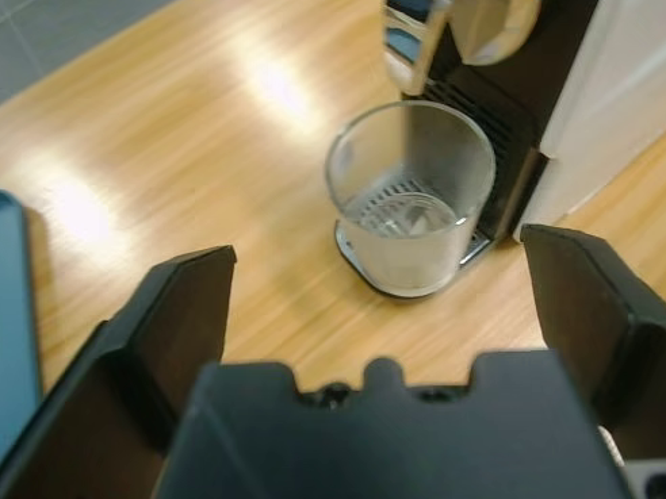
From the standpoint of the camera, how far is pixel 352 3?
397 millimetres

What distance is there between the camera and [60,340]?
0.289 m

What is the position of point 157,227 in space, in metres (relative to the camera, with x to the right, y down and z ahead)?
(-0.130, -0.015, 0.318)

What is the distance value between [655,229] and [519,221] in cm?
10.4

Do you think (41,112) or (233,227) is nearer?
(233,227)

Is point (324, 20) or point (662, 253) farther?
point (324, 20)

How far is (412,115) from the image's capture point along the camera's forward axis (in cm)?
18.9

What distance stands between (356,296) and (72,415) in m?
0.205

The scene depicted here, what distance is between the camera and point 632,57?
0.443 feet

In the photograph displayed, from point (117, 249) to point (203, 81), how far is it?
0.169 metres

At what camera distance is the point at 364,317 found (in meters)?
0.257

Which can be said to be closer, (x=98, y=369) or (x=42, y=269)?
(x=98, y=369)

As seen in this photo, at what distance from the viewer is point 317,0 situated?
407 mm

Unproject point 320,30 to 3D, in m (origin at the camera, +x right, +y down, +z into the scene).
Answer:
(-0.011, -0.201, 0.388)

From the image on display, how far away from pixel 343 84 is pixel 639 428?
1.099 feet

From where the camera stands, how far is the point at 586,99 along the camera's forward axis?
136mm

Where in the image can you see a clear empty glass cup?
(409, 196)

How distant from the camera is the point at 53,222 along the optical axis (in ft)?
1.109
